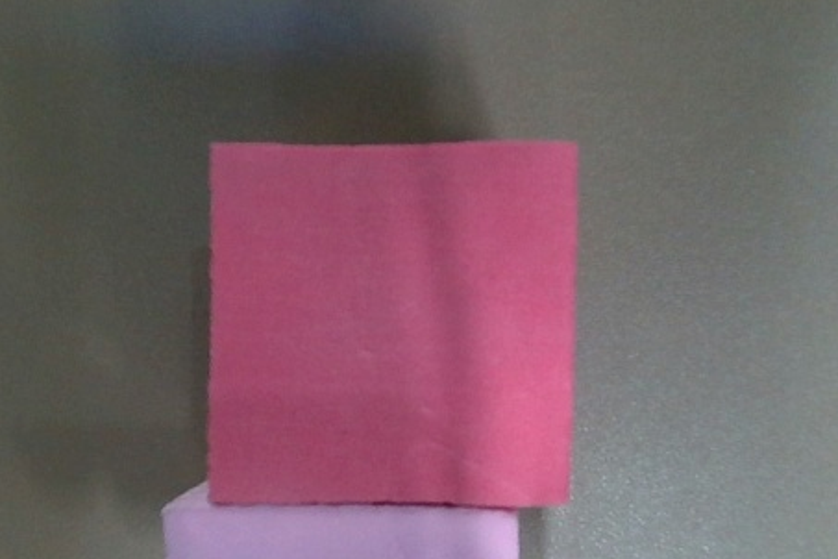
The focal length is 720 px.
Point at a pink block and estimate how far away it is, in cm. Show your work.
Location: (393, 284)
Edges: (212, 322), (573, 325)
Size in the image = √((573 - 212)² + (325 - 322)²) = 361 px
Physical size ≈ 5.8 cm
Depth = focal length × physical size / size in the image = 720 × 5.8 / 361 = 11.6 cm
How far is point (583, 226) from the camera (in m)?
0.173
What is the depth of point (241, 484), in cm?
11.6
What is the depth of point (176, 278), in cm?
17.8
